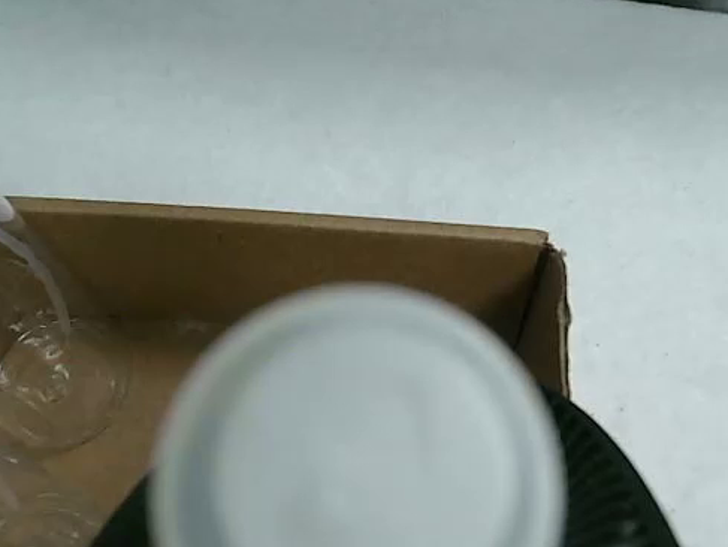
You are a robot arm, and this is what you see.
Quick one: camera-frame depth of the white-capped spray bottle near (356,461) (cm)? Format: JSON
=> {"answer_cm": 10.1}
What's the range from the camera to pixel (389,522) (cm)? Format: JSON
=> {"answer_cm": 9.6}
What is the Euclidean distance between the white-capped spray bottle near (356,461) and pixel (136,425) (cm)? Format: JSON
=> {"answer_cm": 11.1}
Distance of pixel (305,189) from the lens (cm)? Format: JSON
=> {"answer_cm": 23.4}
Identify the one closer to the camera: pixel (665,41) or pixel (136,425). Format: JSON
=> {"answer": "pixel (136,425)"}
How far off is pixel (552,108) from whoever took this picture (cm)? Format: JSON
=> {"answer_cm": 24.9}
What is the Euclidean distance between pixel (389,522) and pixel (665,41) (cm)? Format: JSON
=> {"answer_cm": 24.0}
